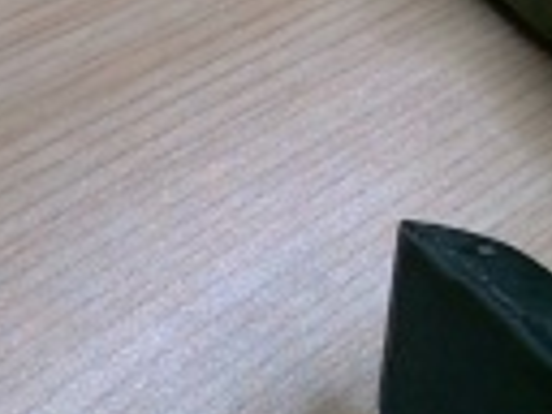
pixel 187,256 distance to camera: 12 centimetres
sensor-to-pixel 6,71 distance: 13 centimetres
measured depth of pixel 416,278: 9 centimetres
pixel 381,88–pixel 273,329 distance: 5 centimetres
